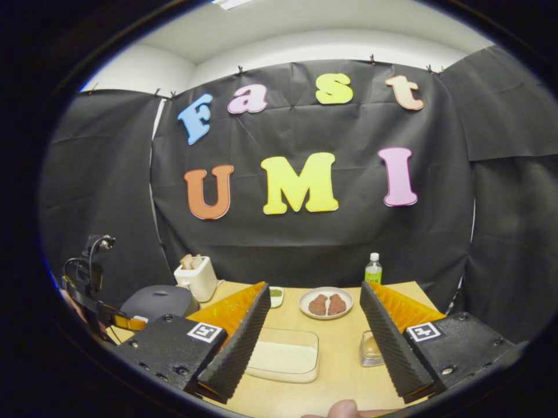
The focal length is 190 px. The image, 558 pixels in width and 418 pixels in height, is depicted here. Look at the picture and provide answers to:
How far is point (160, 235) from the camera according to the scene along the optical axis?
3.097 feet

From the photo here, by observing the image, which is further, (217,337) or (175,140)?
(175,140)

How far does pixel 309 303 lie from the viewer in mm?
595

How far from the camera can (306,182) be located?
2.713 ft

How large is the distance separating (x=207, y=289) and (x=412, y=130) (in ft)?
4.129

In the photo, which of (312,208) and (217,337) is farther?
(312,208)

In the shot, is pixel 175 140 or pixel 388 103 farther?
pixel 175 140

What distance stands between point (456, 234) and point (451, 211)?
0.464ft

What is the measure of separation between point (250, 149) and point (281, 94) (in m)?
0.388

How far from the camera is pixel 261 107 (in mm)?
849

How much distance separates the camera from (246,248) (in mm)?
891

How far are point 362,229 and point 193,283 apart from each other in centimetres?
75.3

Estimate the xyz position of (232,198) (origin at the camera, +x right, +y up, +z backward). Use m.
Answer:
(-0.233, 0.060, -0.901)

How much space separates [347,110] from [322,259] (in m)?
0.842

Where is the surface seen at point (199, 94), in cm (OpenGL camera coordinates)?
(-55.2, 81.9, -89.2)

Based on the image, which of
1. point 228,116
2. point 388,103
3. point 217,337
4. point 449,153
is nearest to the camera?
point 217,337

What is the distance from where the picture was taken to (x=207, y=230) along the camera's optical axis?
0.934 meters

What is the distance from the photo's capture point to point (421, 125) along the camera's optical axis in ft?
2.095

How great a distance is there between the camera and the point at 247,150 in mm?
882

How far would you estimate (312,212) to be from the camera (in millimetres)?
816

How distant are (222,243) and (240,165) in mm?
451

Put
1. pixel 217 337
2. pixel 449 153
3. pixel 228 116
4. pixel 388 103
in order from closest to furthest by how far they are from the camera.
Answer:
pixel 217 337
pixel 449 153
pixel 388 103
pixel 228 116

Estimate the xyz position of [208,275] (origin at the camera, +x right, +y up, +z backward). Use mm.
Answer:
(-321, -322, -729)
